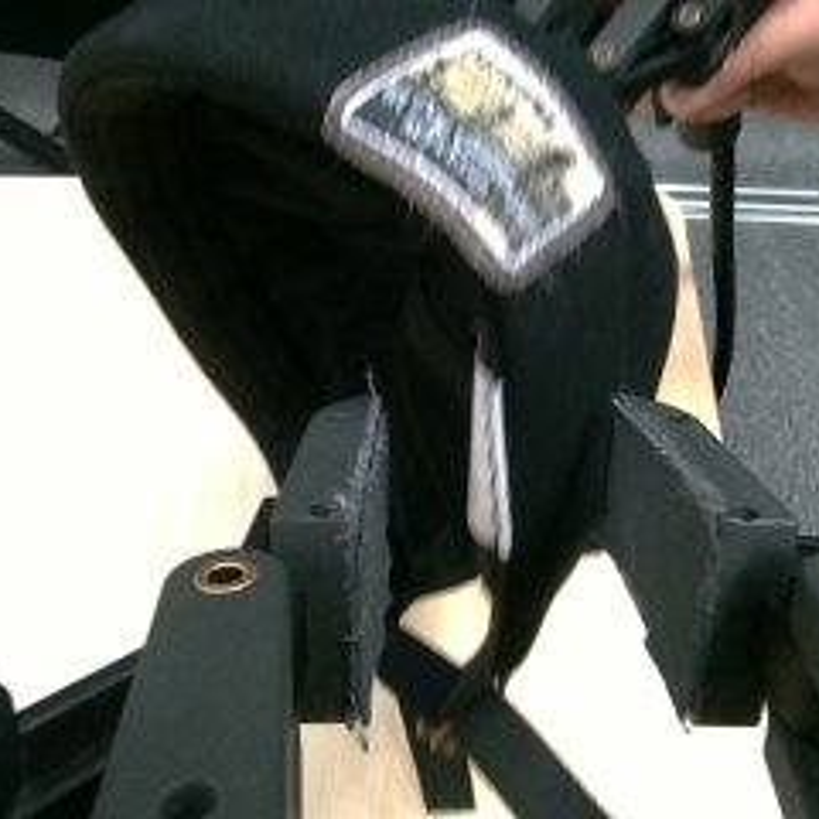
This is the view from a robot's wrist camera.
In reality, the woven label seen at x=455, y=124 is 1.5 inches wide.
